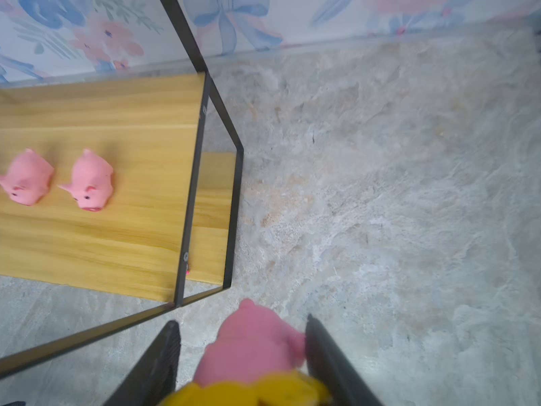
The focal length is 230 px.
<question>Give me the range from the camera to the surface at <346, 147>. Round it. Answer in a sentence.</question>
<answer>The distance from the camera to the surface at <346, 147> is 37 centimeters.</answer>
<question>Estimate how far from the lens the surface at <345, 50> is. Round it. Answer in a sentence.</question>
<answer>In this image, the depth of the surface at <345, 50> is roughly 41 centimeters.</answer>
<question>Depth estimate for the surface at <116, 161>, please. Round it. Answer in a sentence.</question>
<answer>In this image, the depth of the surface at <116, 161> is roughly 20 centimeters.</answer>
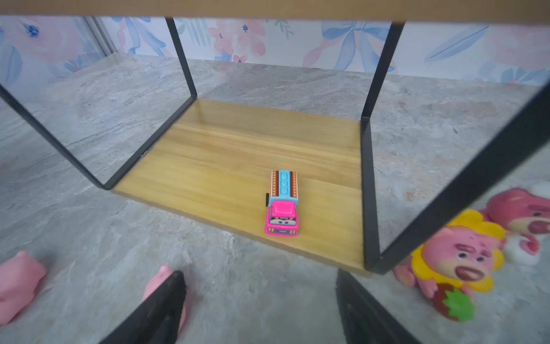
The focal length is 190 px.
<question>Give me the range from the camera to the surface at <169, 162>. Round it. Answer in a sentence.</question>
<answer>The distance from the camera to the surface at <169, 162> is 25 centimeters.</answer>
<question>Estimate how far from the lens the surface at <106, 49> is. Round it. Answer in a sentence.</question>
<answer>In this image, the depth of the surface at <106, 49> is roughly 58 centimeters.</answer>
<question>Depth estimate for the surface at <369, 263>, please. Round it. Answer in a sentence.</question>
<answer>In this image, the depth of the surface at <369, 263> is roughly 15 centimeters.</answer>
